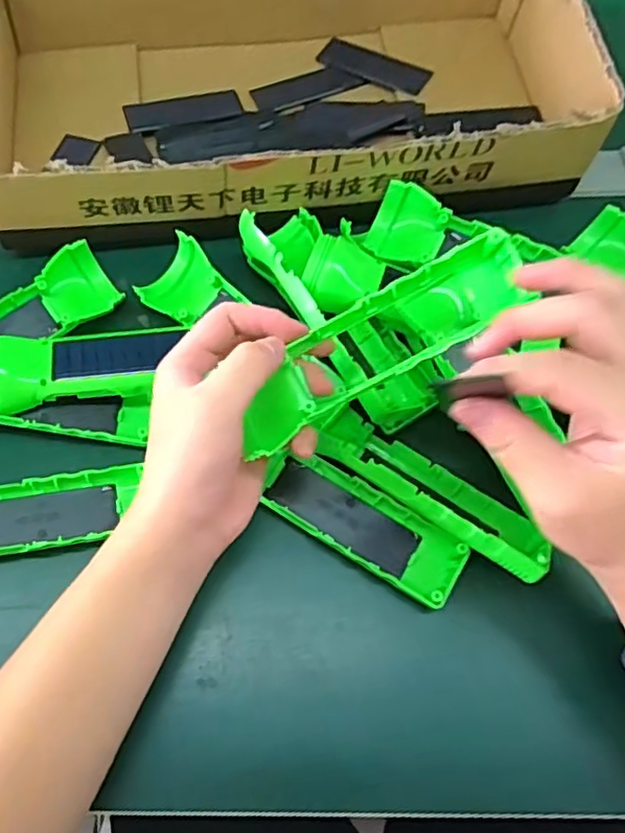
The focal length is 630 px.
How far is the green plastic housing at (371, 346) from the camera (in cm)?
32.3
